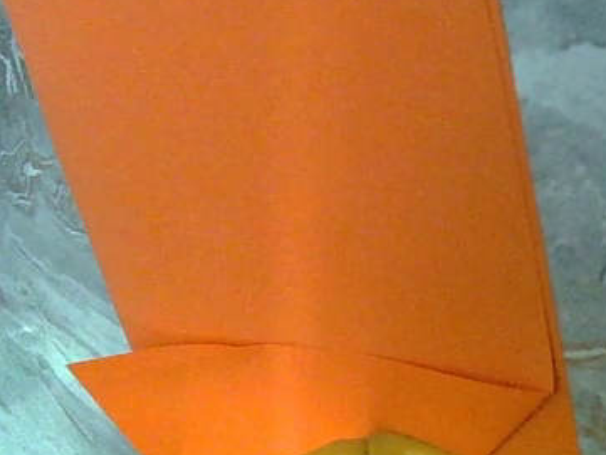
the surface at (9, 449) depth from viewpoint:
30.9 centimeters
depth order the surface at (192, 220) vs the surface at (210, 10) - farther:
the surface at (192, 220)
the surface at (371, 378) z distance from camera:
9.0 centimeters
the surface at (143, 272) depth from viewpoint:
13.6 centimeters
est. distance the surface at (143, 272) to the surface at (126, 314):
1.8 centimeters
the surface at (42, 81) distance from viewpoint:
14.2 centimeters
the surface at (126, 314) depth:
14.9 centimeters
